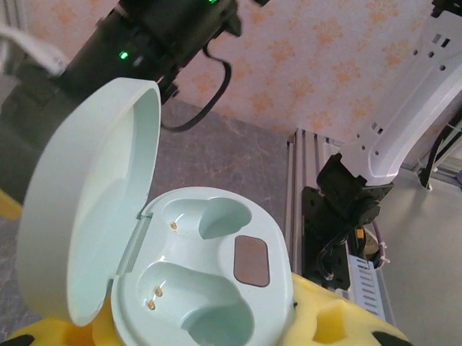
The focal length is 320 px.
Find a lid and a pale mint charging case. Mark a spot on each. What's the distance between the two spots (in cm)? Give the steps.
Lid: at (90, 213), depth ≈ 7.5 cm
Pale mint charging case: at (198, 306), depth ≈ 7.0 cm
Gap in the image plane ≈ 3.2 cm
Depth gap = 7.5 - 7.0 = 0.5 cm
Straight-line distance = sqrt(gap in the image plane^2 + depth gap^2) = sqrt(3.2^2 + 0.5^2) = 3.2 cm
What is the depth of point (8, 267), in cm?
37.5
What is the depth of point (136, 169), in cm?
9.5
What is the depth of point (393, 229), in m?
0.580
